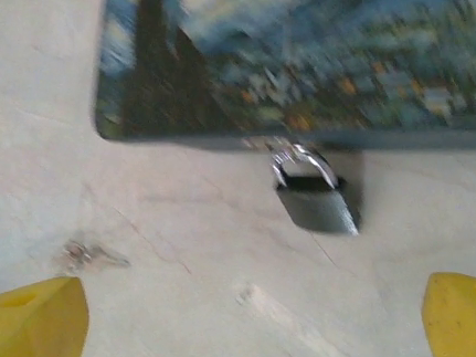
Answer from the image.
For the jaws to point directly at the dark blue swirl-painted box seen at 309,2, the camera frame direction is up.
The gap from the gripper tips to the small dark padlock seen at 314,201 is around 4 inches.
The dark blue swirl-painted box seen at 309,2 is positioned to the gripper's right.
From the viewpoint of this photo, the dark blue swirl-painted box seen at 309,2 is 5 inches away.
